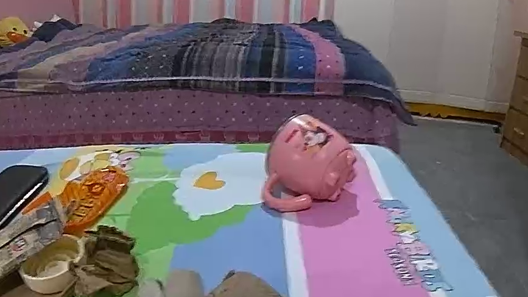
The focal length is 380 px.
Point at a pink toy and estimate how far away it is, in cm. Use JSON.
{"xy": [308, 158], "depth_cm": 35.9}
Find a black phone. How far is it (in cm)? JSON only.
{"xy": [14, 188], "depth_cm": 33.1}
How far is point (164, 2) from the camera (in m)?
2.624
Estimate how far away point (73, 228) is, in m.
0.303
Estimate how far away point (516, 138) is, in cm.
199.6
